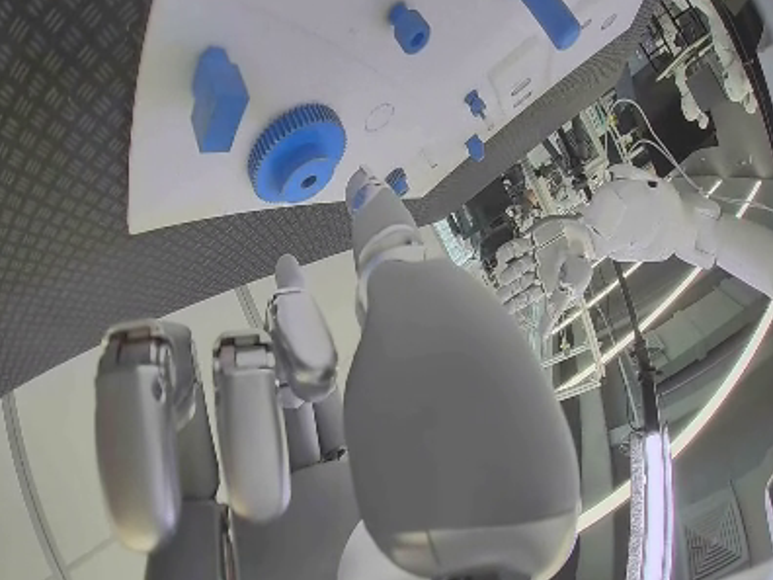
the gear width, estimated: 0.054 m
